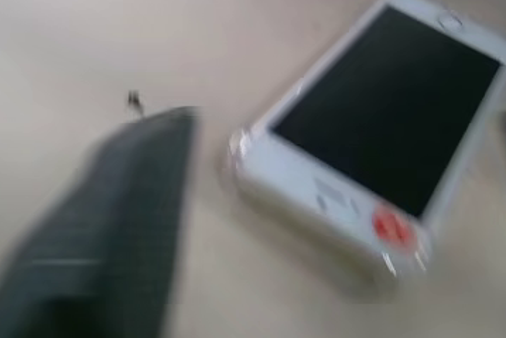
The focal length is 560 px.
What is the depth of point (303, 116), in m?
0.159
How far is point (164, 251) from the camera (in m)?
0.079
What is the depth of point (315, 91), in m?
0.169
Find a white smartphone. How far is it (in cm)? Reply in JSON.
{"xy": [362, 153], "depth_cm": 15.3}
